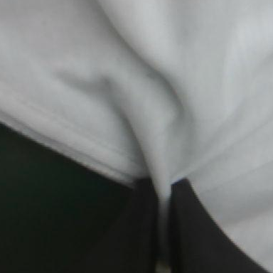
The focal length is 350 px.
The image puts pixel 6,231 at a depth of 12.2 centimeters.
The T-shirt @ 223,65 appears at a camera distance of 10.7 centimeters.
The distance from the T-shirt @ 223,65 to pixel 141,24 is 2.9 centimeters.
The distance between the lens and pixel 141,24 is 9.7 centimeters.
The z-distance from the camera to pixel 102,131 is 10.9 centimeters.
